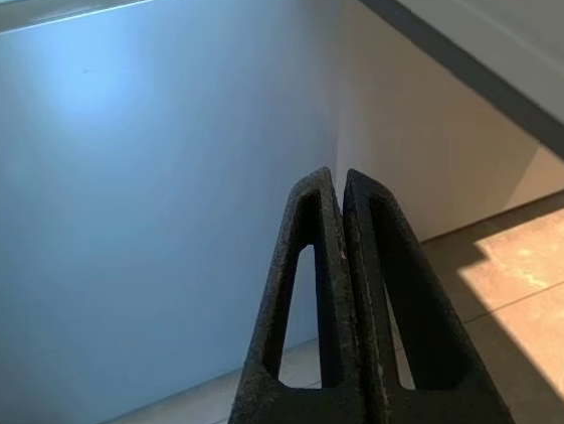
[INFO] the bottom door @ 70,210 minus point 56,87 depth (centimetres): 12.0
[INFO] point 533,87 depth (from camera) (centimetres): 49.2
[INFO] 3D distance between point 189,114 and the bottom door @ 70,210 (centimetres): 19.9
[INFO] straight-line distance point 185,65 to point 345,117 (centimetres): 29.0
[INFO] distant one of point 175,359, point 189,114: point 175,359
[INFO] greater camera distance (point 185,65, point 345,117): point 345,117
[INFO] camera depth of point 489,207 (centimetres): 144.6
